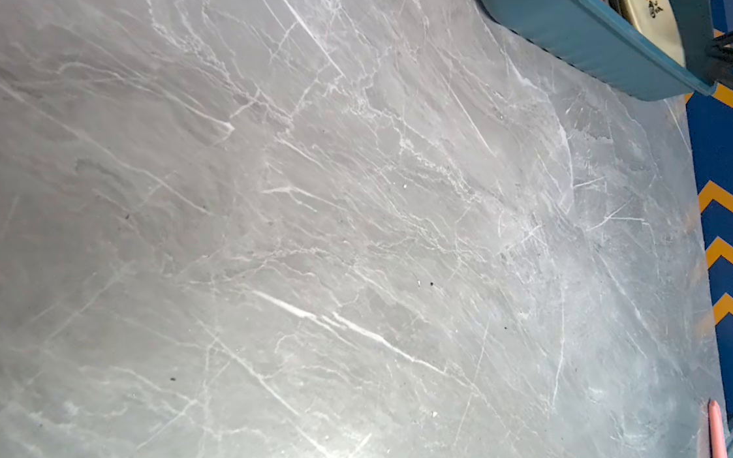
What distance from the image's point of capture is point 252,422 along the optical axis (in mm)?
185

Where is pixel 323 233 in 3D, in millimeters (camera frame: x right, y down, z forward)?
(-20, 2, 215)

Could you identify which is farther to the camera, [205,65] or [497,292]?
[497,292]

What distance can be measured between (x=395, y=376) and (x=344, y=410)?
0.034 m

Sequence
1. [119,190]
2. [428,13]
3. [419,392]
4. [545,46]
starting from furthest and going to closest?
[545,46] > [428,13] > [419,392] > [119,190]

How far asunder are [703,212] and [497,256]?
57.7cm

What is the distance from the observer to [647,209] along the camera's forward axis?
47.0 centimetres

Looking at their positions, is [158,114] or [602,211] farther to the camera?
[602,211]

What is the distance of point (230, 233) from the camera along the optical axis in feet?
0.620

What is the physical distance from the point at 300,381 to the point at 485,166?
0.600 ft

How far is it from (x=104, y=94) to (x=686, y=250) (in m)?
0.636

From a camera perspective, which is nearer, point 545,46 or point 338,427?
point 338,427

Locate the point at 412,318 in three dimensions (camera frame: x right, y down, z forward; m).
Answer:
(0.026, 0.047, 0.243)

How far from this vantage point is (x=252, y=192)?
0.647 feet

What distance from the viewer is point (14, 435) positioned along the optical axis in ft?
0.467

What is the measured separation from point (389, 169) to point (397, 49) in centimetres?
7.0

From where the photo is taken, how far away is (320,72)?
0.226 metres

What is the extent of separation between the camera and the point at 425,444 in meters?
0.237

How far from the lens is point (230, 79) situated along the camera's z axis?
0.198 metres

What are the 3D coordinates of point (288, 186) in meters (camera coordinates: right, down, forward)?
(-0.035, -0.018, 0.208)

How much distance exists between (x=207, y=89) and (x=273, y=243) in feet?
0.216

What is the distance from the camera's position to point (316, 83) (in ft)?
0.735

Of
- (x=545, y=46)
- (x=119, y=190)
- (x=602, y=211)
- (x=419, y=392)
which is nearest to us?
(x=119, y=190)
